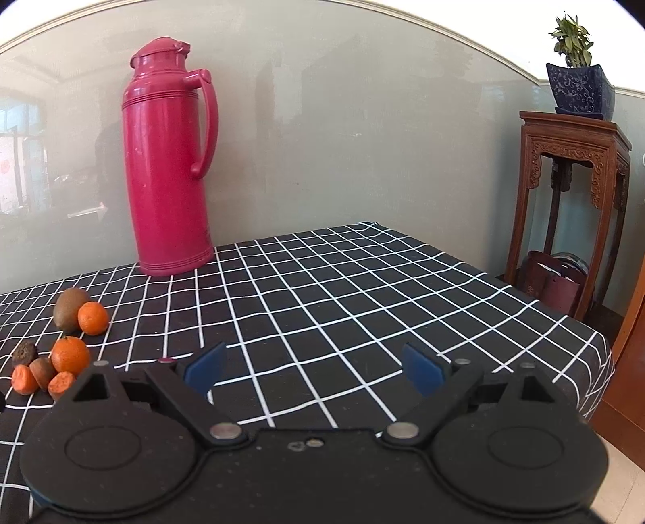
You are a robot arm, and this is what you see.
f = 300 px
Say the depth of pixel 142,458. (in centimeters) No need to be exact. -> ~4 cm
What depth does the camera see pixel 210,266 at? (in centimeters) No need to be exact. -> ~45 cm
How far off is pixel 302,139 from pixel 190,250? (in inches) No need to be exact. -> ~12 in
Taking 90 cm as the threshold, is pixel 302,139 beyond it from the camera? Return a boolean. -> false
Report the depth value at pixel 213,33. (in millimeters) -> ~406 mm
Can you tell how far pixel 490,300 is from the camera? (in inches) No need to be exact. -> ~12 in
